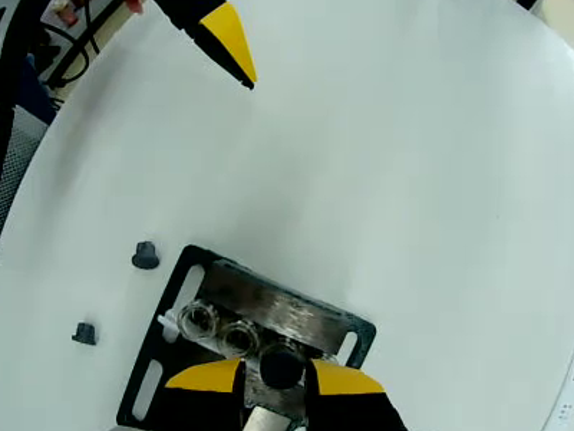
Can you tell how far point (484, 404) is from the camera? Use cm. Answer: It's about 17.7 cm away.
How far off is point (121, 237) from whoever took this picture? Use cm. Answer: 19.4 cm or so.
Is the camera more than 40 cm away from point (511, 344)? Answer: No
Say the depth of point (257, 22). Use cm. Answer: Looks like 24.0 cm.
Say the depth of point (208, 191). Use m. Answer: About 0.204 m.
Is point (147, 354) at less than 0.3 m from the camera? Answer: Yes
